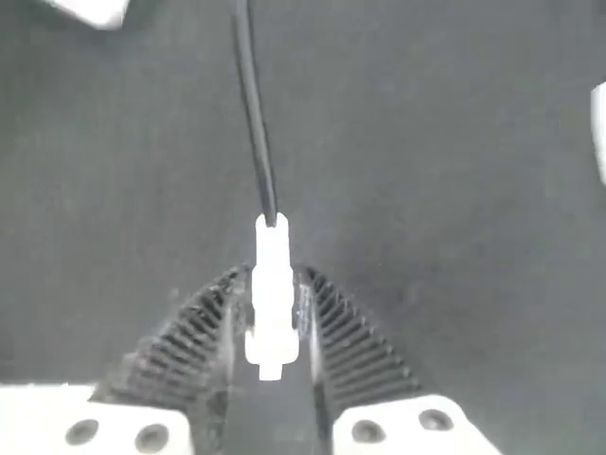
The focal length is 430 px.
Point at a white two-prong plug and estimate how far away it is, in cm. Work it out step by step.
Position in the image: (271, 307)
Endpoints: (272, 227), (272, 380)
Apparent size = 380 - 227 = 153 px
Physical size ≈ 4.7 cm
Depth = focal length * physical size / apparent size = 430 * 4.7 / 153 = 13.2 cm
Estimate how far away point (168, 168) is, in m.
0.184
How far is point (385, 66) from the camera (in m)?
0.184
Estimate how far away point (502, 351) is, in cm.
23.2
